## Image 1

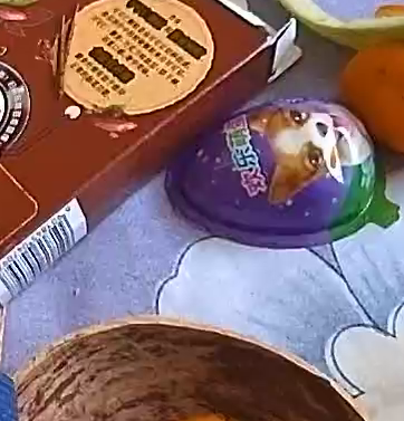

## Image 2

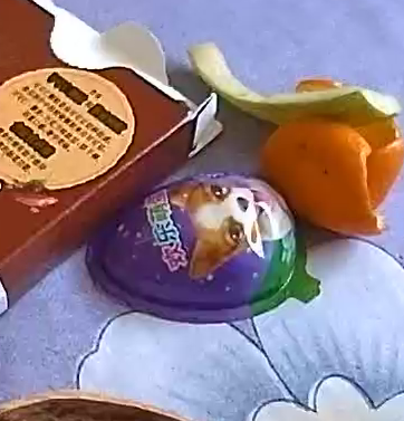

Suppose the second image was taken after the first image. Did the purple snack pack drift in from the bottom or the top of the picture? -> the top
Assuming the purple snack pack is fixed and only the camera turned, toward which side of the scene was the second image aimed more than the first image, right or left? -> right
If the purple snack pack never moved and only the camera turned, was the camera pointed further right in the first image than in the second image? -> no
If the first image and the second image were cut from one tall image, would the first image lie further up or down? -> down
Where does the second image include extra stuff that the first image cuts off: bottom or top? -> top
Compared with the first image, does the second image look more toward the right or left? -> right
